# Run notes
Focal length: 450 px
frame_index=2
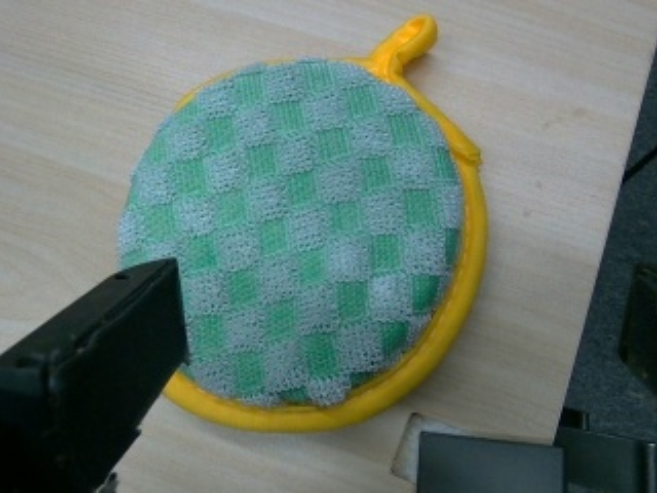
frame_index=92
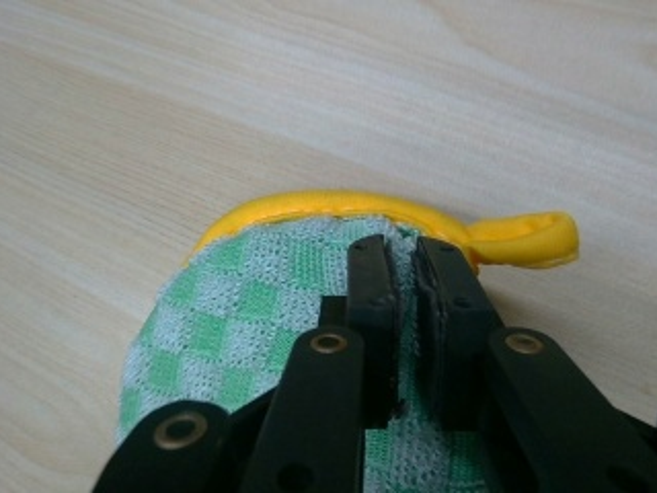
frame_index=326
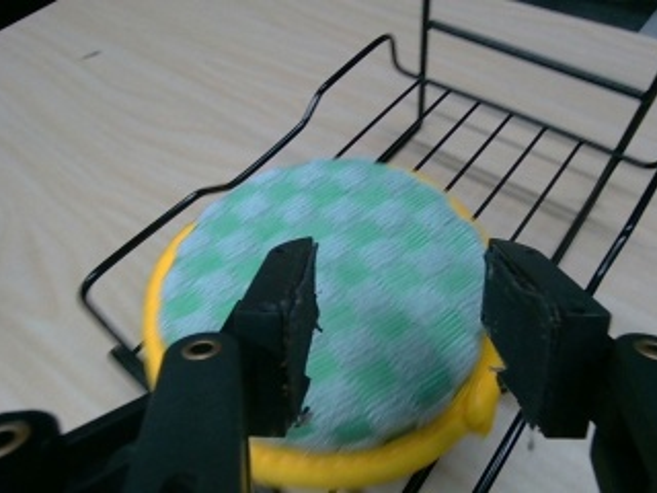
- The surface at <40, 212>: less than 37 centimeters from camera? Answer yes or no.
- yes
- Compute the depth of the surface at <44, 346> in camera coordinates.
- Estimated at 21.9 centimeters.
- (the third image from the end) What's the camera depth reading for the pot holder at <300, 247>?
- Close to 12.9 centimeters.
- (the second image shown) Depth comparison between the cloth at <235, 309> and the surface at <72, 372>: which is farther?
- The surface at <72, 372> is the more distant one.
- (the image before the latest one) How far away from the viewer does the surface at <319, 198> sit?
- It's roughly 13.8 centimeters from the lens.
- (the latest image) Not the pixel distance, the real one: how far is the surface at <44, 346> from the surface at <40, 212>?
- About 9.1 centimeters.
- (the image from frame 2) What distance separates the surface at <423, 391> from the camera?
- Roughly 14.3 centimeters.
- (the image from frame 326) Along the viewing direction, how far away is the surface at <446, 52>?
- 30.5 centimeters, roughly.
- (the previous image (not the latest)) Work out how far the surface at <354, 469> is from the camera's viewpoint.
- Around 4.9 centimeters.
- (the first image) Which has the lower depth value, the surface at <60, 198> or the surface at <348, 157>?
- That would be the surface at <348, 157>.
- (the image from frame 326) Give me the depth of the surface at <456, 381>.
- 13.6 centimeters from the camera.
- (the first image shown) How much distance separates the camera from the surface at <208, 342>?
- 12.9 centimeters, roughly.
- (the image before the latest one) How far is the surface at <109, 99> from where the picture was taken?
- Roughly 19.1 centimeters.
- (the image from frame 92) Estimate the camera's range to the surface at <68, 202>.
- 18.6 centimeters or so.
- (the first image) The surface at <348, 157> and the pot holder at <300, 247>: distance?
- About 3.1 centimeters, straight-line.
